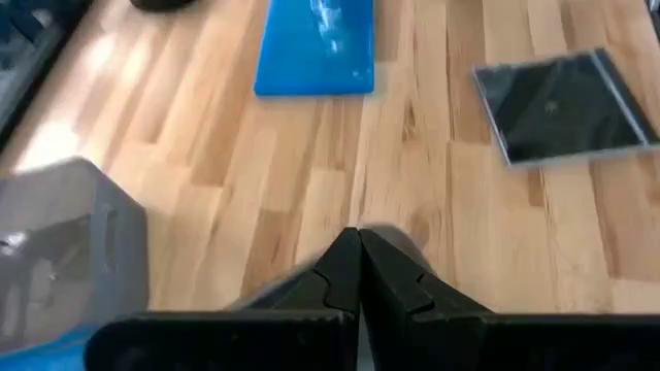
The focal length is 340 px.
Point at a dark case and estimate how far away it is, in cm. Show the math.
Position in the image: (562, 106)
Edge pixels: (490, 120), (633, 96)
Size in the image = √((633 - 490)² + (120 - 96)²) = 145 px
Physical size ≈ 15.1 cm
Depth = focal length × physical size / size in the image = 340 × 15.1 / 145 = 35.4 cm
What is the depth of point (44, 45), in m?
0.434
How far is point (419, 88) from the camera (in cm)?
37.1
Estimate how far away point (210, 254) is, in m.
0.315
